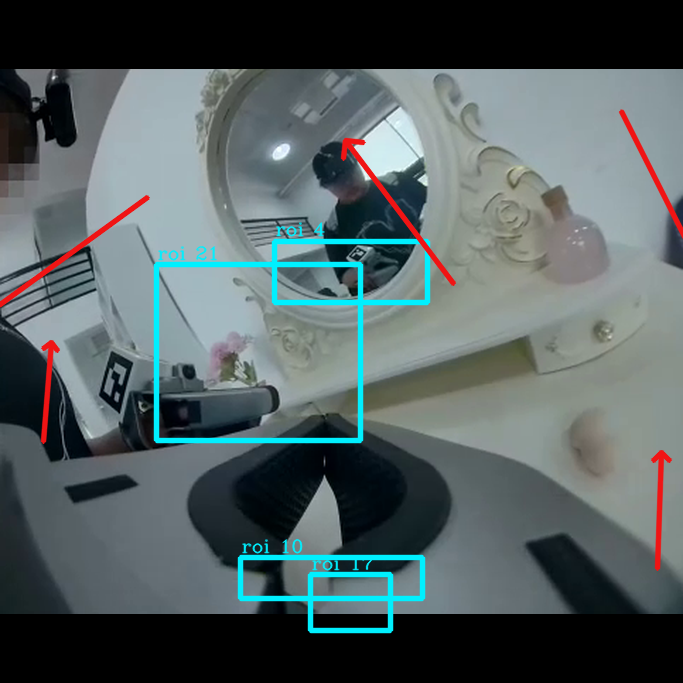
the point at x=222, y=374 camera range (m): 0.522
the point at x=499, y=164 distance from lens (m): 0.203
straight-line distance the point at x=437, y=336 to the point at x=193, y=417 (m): 0.327
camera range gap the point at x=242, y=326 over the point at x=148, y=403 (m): 0.491
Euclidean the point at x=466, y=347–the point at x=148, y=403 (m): 0.346
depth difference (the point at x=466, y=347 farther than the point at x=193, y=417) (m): 0.095
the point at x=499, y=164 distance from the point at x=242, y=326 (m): 0.730
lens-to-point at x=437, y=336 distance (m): 0.320
